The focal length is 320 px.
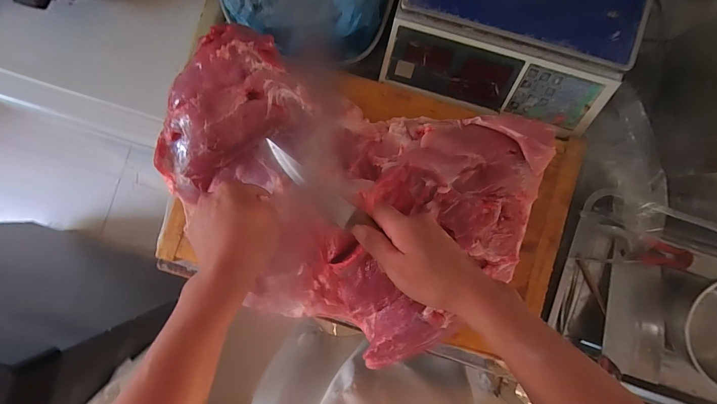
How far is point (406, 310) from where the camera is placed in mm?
405

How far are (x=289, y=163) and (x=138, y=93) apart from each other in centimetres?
48.2

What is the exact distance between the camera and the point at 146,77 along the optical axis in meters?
0.655

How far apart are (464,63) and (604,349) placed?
1.607 feet

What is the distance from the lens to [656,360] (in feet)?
1.655

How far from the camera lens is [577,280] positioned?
0.534 metres

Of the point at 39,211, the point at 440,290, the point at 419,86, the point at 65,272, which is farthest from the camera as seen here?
the point at 39,211

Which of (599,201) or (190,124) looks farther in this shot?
(599,201)

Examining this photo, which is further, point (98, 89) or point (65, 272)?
point (65, 272)

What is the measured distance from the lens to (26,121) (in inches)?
53.83

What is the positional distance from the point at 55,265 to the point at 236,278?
1475 mm

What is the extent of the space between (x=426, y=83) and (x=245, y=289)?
1.320ft

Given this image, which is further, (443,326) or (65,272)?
(65,272)

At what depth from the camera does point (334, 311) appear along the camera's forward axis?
44.6 cm

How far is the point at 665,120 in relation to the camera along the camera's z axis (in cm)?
52.1

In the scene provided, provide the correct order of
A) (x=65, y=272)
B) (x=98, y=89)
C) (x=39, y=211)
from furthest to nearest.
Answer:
(x=39, y=211) → (x=65, y=272) → (x=98, y=89)

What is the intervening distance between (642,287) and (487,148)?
36.7cm

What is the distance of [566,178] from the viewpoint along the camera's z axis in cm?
49.7

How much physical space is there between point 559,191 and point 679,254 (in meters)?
0.246

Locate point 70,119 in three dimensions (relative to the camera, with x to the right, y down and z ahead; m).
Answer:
(-1.200, -0.342, 1.349)

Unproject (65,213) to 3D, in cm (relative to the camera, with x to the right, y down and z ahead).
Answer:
(-130.4, 5.3, 144.3)

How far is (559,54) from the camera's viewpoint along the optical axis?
1.451 ft

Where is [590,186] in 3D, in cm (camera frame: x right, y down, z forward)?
(37.3, -2.6, 52.0)
